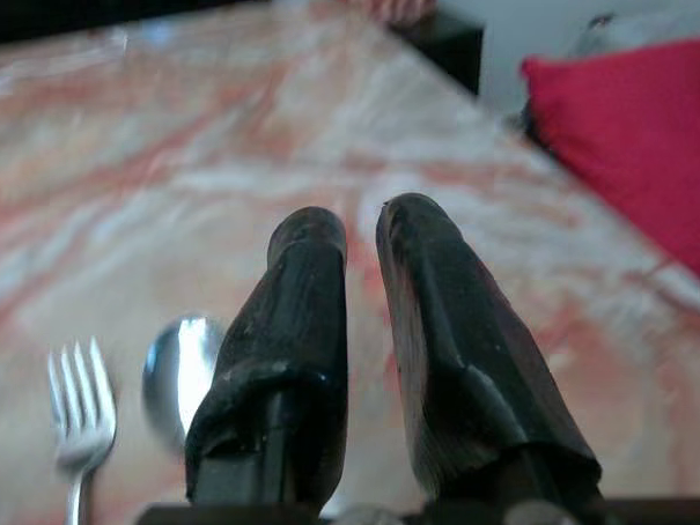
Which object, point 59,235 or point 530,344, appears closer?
point 530,344

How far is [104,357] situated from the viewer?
0.220m

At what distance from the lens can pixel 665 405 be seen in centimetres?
18.0

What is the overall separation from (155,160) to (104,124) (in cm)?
11.1

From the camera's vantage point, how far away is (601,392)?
0.610 feet

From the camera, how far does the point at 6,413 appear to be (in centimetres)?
20.2

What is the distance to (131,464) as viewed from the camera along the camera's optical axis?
0.180 metres

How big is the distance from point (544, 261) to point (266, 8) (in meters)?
0.724

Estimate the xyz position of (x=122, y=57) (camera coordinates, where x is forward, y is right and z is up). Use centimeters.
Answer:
(58.7, -29.3, 26.4)

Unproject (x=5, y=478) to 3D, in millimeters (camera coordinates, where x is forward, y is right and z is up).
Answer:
(181, -136, -85)

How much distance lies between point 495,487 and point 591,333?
162 mm

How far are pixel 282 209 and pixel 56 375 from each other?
0.495 ft

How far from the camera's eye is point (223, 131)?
0.388 meters

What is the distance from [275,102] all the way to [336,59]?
11.1 centimetres

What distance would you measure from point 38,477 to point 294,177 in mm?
218

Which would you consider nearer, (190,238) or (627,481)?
(627,481)

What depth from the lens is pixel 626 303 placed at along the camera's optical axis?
0.712 feet

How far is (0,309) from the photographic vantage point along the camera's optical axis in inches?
9.98

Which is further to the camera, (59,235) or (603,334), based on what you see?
(59,235)

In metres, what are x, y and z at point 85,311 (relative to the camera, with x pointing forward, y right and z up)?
(0.245, -0.141, -0.026)

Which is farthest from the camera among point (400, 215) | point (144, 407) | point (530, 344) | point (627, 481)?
point (144, 407)

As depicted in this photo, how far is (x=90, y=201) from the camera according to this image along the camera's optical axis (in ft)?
1.077

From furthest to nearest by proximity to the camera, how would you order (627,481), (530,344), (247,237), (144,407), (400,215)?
(247,237), (144,407), (627,481), (400,215), (530,344)
